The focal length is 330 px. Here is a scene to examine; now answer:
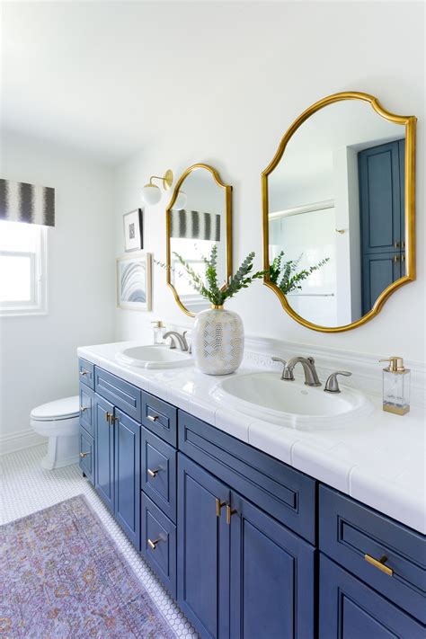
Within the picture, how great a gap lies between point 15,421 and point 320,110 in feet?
9.79

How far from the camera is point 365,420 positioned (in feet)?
3.25

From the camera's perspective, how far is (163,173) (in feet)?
8.09

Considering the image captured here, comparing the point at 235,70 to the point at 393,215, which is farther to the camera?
the point at 235,70

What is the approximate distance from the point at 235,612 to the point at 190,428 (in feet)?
1.82

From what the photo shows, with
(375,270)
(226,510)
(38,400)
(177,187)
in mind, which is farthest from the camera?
(38,400)

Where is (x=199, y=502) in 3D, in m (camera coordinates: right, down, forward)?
(-0.04, 0.63, 1.15)

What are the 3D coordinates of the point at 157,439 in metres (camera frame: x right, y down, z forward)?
(-0.23, 0.50, 1.40)

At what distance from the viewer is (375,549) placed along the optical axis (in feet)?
2.21

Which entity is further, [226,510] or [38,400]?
[38,400]

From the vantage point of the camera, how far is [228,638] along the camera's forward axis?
105 centimetres

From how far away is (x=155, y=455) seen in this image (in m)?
1.41

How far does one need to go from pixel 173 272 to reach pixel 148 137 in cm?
108

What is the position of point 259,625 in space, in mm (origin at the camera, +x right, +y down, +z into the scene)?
(130, 859, 938)

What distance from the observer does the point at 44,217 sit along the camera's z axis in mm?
2744

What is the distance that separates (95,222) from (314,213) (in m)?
2.28

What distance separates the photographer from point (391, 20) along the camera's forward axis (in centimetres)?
116

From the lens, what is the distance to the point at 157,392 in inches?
54.1

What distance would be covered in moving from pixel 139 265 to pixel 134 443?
5.24ft

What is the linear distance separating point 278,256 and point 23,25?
153cm

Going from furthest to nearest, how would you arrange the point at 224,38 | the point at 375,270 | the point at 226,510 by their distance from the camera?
the point at 224,38 > the point at 375,270 > the point at 226,510

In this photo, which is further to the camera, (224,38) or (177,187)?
(177,187)

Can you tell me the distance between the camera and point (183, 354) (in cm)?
198
